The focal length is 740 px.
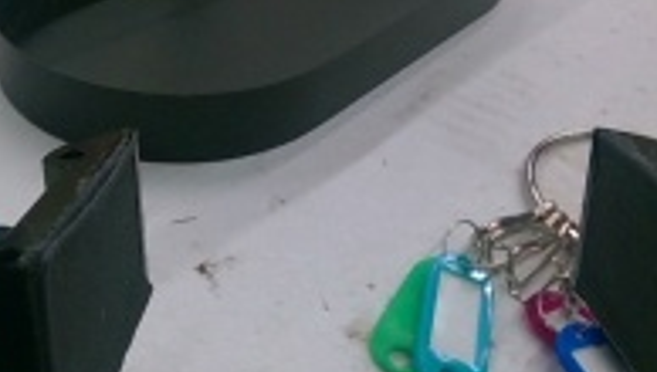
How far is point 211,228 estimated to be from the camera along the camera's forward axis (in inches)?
9.50

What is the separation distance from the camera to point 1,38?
25.5 centimetres

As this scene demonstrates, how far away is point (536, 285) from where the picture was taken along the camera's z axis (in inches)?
9.42

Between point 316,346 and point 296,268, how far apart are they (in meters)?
0.03

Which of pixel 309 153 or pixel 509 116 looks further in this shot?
pixel 509 116

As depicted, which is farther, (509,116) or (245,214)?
(509,116)

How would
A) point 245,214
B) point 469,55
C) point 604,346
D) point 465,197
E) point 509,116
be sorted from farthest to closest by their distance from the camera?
point 469,55, point 509,116, point 465,197, point 245,214, point 604,346

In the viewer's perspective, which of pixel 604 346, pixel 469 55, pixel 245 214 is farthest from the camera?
pixel 469 55

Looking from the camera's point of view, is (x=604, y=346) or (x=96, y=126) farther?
(x=96, y=126)

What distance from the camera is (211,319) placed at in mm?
213

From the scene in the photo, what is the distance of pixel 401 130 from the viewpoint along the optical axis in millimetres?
295

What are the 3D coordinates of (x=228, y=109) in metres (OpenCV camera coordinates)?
(-0.035, -0.026, 0.252)

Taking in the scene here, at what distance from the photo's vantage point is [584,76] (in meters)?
0.34

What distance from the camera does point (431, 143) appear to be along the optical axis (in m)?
0.29

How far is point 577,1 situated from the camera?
40.5 cm

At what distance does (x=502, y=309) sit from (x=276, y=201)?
3.26 inches

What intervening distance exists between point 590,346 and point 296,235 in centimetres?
9.5

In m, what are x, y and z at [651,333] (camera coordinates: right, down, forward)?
(0.040, 0.018, 0.093)

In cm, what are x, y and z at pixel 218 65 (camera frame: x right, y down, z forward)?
(-4.8, -5.2, 31.4)

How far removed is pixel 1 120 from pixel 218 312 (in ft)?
0.40

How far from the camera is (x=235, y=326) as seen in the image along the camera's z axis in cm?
21.3

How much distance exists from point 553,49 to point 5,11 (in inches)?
9.90
